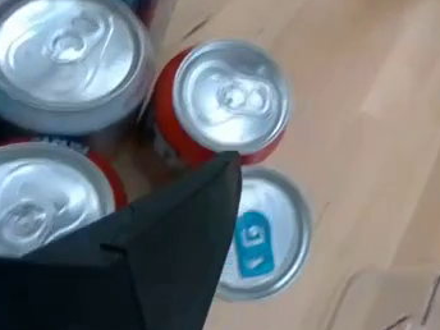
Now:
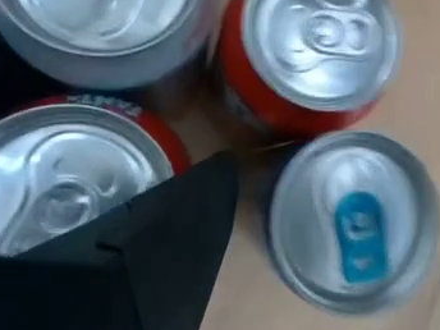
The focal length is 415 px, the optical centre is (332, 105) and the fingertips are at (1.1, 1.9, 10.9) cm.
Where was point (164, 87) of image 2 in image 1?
[105, 135]
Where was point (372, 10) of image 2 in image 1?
[272, 81]
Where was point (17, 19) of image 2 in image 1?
out of view
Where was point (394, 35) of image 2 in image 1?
[287, 99]
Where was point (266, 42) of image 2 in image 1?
[190, 102]
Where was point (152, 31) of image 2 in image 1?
[101, 92]
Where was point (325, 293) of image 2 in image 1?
[225, 285]
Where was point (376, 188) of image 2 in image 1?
[266, 208]
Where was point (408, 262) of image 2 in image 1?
[290, 265]
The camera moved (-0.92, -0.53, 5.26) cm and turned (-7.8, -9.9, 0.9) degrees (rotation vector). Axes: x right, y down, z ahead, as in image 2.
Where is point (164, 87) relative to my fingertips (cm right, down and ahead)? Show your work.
Same point in image 1: (105, 135)
Lens distortion: small
Without the rotation = (105, 135) rotated by (7.8, 9.9, -0.9) degrees = (191, 81)
Parallax in x = 191 - 164 = 27 px
Pixels from centre = 191 - 332 = -141 px
Depth = (focal length · move right - pixels from centre · move ahead) / parallax = (415 · (-0.92) - (-141) · 5.26) / 27 = (-381.8 - (-741.66)) / 27 = 359.86 / 27 = 13.3 cm
Right of the camera = (x - centre x) · depth / focal length = (164 - 332) · 13.3 / 415 = -5.4 cm
Down from the camera = (y - centre y) · depth / focal length = (87 - 105) · 13.3 / 415 = -0.6 cm
From the fingertips = (right, down, depth) - fingertips = (-5.4, -0.6, 13.3) - (1.1, 1.9, 10.9) = (-6.5, -2.5, 2.4) cm
Between the fingers? no
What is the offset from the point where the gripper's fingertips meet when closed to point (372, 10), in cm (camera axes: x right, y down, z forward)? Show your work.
Same point in image 1: (272, 81)
Lens distortion: small
Without the rotation = (272, 81) rotated by (7.8, 9.9, -0.9) degrees = (343, 24)
Parallax in x = 343 - 372 = -29 px
Pixels from centre = 343 - 332 = 11 px
Depth = (focal length · move right - pixels from centre · move ahead) / parallax = (415 · (-0.92) - 11 · 5.26) / (-29) = (-381.8 - 57.86) / (-29) = -439.66 / (-29) = 15.2 cm
Right of the camera = (x - centre x) · depth / focal length = (372 - 332) · 15.2 / 415 = 1.5 cm
Down from the camera = (y - centre y) · depth / focal length = (10 - 105) · 15.2 / 415 = -3.5 cm
From the fingertips = (right, down, depth) - fingertips = (1.5, -3.5, 15.2) - (1.1, 1.9, 10.9) = (0.4, -5.4, 4.3) cm
Between the fingers? no
